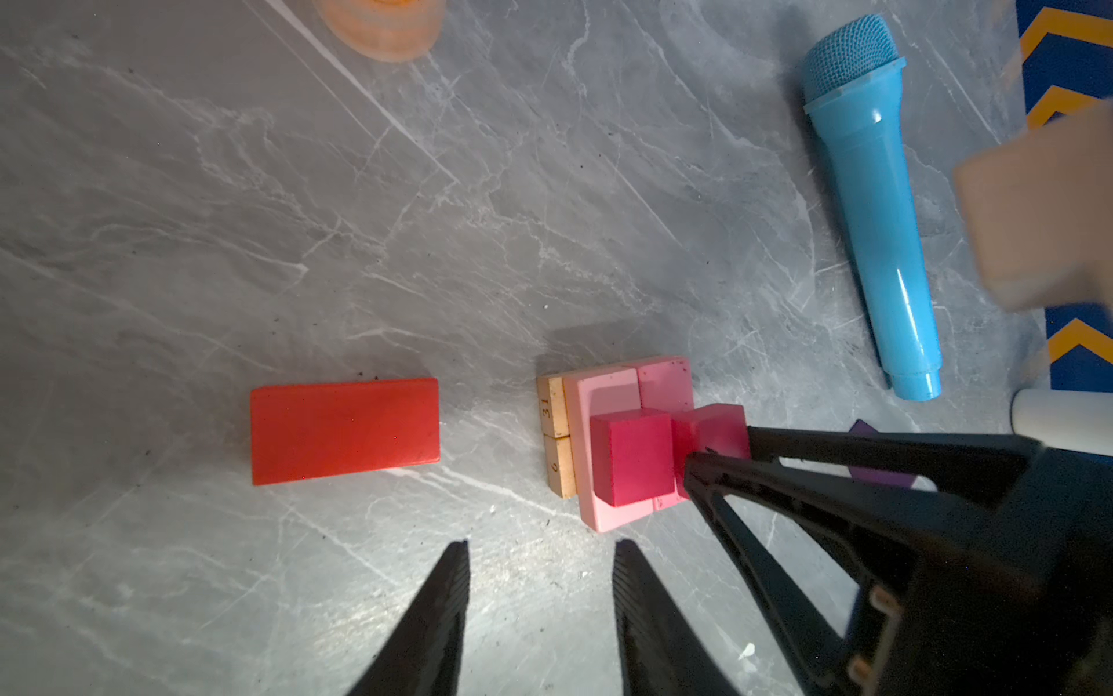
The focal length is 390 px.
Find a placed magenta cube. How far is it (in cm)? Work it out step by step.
Location: (632, 436)
Opposite edges: (592, 460), (673, 454)
Size in pixels = √((673 - 592)² + (460 - 454)²) = 81 px
Real size ≈ 3.3 cm
Distance = focal length × real size / size in pixels = 390 × 3.3 / 81 = 15.9 cm
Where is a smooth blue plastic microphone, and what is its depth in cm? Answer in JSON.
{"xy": [852, 66], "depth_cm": 22.6}
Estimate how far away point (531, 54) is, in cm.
18.6
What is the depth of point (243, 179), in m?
0.140
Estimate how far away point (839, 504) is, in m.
0.094
